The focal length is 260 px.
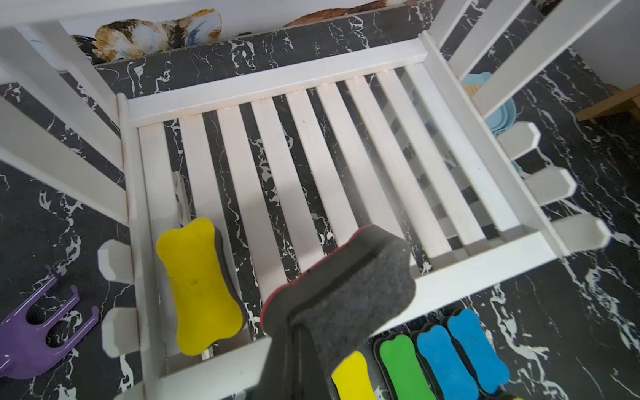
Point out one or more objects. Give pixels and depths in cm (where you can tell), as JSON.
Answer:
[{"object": "shelf", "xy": [276, 82], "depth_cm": 21.3}, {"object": "yellow eraser", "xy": [199, 289], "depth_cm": 14.3}, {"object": "red eraser", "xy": [348, 278]}]

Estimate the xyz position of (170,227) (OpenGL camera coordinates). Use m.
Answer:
(-0.106, -0.018, -0.170)

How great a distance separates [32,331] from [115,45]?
37.6 centimetres

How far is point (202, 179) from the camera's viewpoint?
0.606 ft

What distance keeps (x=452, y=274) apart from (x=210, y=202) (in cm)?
17.4

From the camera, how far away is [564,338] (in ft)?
1.086

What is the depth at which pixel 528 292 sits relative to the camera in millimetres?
343

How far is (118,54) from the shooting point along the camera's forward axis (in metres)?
0.375

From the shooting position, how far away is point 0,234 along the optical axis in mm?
259

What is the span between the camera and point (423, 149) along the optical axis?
0.735 ft

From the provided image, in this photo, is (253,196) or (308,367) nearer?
(308,367)

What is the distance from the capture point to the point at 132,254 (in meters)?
0.150

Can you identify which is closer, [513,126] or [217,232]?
[217,232]

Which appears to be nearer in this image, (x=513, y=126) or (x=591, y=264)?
(x=513, y=126)

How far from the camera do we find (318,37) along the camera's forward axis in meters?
0.433

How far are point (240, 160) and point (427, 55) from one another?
20.1 centimetres

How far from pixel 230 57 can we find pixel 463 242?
0.397 meters

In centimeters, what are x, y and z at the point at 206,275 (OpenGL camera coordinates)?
(-6.9, -4.2, -14.6)
